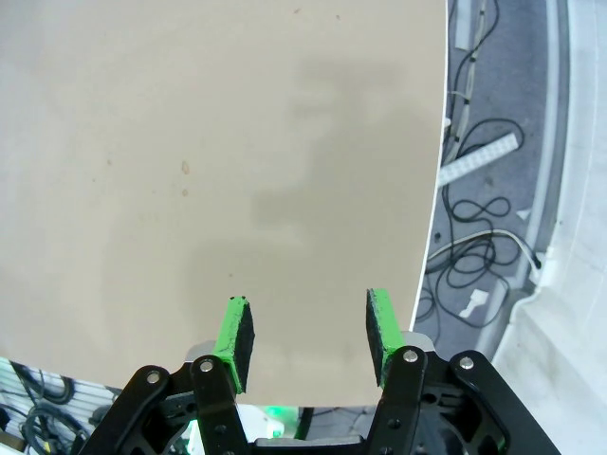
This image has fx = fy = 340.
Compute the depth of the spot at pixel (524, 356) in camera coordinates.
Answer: 123.6 cm
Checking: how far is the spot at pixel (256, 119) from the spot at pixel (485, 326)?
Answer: 154.8 cm
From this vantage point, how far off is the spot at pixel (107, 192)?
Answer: 28.7 cm
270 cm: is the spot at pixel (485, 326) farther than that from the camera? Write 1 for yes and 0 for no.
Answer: 0
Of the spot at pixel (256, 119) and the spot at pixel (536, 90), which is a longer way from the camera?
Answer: The spot at pixel (536, 90)
